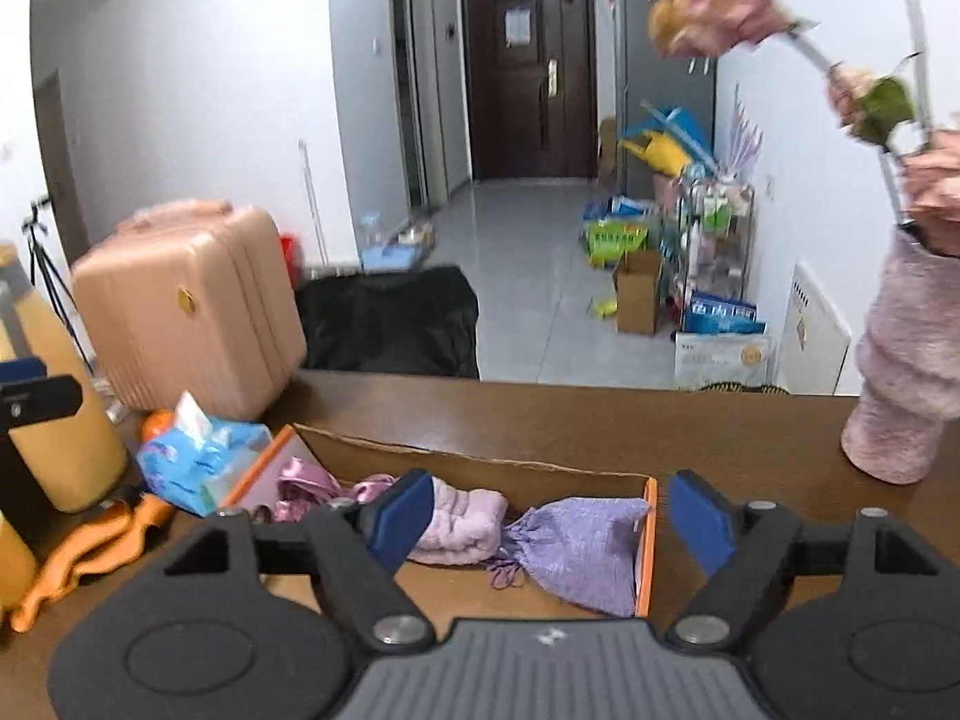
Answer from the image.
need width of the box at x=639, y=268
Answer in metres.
I'd estimate 0.178 metres.

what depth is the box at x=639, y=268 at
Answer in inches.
Roughly 83.2 inches.

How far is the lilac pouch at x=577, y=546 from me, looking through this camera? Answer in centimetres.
Maybe 33.6 centimetres.

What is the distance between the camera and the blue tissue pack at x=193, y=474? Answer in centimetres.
Estimated at 39.7 centimetres.

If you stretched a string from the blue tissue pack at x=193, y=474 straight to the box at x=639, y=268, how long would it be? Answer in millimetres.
About 1914 millimetres apart.

